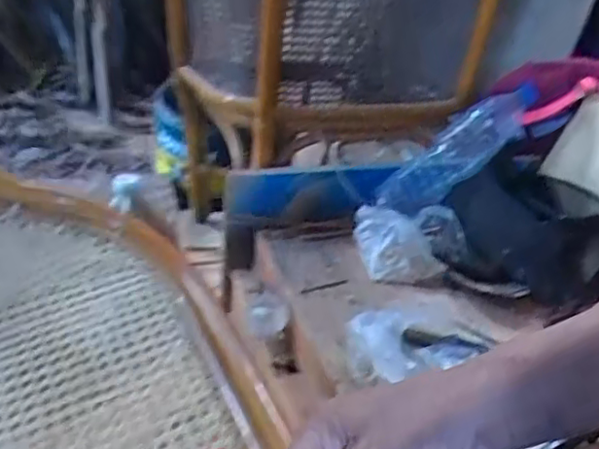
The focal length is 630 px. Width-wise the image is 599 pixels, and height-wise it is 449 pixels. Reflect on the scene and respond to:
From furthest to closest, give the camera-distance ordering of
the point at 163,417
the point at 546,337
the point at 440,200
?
the point at 440,200 → the point at 163,417 → the point at 546,337

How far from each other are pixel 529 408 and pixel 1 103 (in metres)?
2.356

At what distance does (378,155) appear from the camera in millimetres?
1401

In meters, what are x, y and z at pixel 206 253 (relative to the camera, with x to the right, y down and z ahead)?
(-0.207, 0.064, 1.406)

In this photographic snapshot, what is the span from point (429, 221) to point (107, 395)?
529mm

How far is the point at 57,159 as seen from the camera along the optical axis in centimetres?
211.9

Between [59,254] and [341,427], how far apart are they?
0.425 metres

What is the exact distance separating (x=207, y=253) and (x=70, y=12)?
4.538 feet

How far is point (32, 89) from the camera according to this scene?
2441 mm

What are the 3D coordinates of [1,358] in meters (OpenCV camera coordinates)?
(-0.263, 0.118, 0.555)

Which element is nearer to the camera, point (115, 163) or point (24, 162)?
point (24, 162)

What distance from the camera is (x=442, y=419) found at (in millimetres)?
295

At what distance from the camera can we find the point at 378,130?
1127mm

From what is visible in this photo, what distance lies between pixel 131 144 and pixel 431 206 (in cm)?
149.6

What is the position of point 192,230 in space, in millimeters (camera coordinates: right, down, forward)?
(-260, 15, 1521)

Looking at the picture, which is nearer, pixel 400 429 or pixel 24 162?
pixel 400 429

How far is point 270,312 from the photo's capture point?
78.1 centimetres

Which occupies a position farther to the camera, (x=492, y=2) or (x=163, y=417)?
(x=492, y=2)

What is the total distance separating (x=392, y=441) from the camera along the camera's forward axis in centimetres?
29.0

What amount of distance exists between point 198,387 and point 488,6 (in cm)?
84.5

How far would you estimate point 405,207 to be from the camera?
0.893 m

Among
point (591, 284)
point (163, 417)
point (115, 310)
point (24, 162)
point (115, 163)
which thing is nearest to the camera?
point (163, 417)

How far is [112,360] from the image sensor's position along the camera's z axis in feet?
1.799
